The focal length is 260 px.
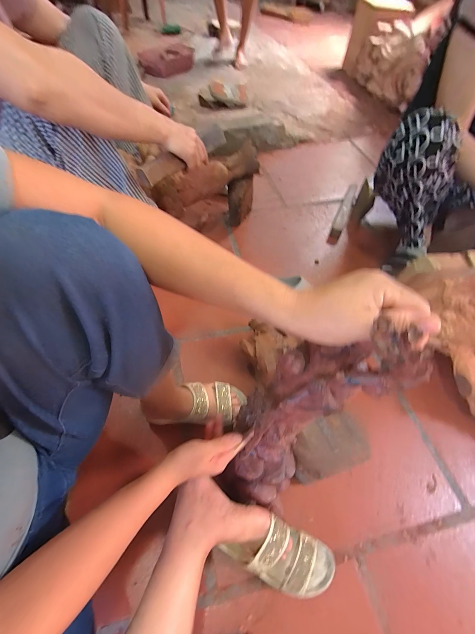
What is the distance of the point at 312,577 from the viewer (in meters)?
0.372

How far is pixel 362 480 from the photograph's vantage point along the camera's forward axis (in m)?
0.499

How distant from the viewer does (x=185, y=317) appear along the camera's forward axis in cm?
78.0

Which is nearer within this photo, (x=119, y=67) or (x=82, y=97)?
(x=82, y=97)

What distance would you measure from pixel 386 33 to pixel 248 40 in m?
1.094

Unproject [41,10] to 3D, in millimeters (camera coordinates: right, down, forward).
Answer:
(-469, -703, 704)

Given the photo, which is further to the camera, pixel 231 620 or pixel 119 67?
pixel 119 67

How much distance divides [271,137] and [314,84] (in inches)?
35.26

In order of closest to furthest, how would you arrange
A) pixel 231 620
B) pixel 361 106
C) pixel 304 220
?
pixel 231 620, pixel 304 220, pixel 361 106

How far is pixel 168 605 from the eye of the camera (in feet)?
0.869

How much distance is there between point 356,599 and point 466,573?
0.210m

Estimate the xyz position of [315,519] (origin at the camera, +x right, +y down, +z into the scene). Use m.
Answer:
(0.147, 0.394, 0.451)

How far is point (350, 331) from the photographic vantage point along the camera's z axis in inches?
8.54

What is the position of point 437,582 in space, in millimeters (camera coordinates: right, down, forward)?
(349, 471, 407)

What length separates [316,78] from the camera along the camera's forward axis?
1887 mm

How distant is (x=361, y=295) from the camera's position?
8.58 inches

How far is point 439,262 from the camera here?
0.582m

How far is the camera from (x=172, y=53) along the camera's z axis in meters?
1.841

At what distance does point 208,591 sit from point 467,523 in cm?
50.5

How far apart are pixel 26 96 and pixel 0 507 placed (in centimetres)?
56.5

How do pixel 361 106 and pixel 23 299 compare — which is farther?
pixel 361 106

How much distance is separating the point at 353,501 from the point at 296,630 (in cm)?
22.7

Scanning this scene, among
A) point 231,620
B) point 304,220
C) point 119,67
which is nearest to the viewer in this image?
point 231,620
